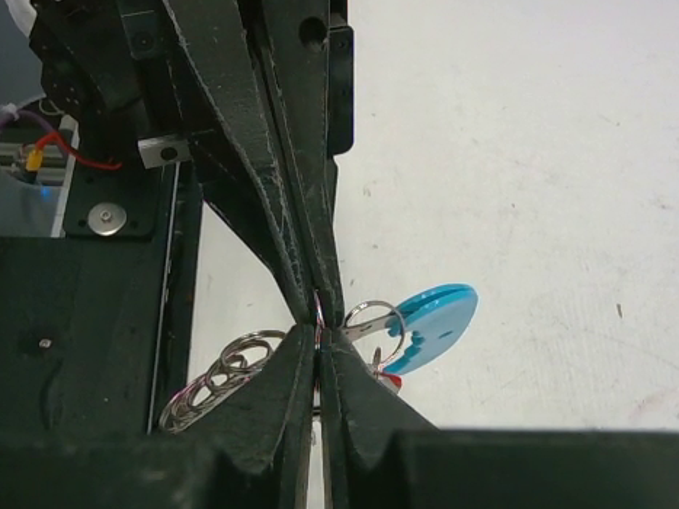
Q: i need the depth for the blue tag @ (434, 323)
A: 206 mm
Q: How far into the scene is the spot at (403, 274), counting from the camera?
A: 466 mm
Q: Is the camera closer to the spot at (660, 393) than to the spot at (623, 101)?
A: yes
